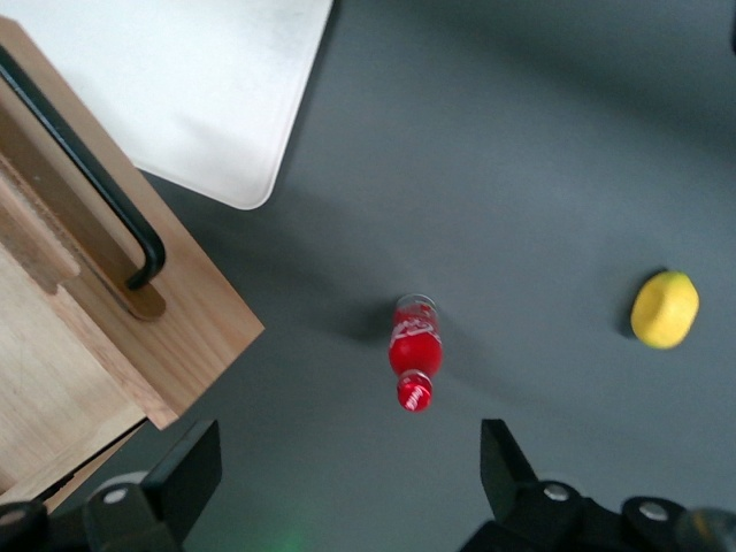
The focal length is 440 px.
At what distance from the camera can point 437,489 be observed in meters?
0.614

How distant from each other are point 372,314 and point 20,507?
1.520ft

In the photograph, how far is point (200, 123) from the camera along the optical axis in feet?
1.646

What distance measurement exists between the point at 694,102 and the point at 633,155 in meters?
0.074

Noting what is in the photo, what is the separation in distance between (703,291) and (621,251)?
10.7 centimetres

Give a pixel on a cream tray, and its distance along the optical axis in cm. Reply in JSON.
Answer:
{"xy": [196, 82], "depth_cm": 49.0}

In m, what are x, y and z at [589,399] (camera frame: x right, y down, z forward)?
(0.272, 0.155, 0.555)

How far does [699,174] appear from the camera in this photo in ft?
1.542

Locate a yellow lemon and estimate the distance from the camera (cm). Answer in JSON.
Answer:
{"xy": [664, 309], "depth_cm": 46.6}

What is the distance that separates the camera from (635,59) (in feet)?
1.463

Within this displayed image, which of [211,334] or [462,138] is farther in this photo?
[462,138]

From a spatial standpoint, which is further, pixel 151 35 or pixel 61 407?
pixel 151 35

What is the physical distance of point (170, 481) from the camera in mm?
108

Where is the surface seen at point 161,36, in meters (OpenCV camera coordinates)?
(-0.232, -0.263, 0.480)

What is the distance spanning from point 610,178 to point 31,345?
56.9 centimetres

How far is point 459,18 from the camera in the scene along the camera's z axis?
1.476 feet

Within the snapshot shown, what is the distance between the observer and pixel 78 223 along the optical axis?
0.251 metres

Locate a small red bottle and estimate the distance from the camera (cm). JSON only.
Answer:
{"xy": [414, 351], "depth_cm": 41.2}

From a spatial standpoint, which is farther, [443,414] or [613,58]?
[443,414]

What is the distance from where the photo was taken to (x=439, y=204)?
1.655ft
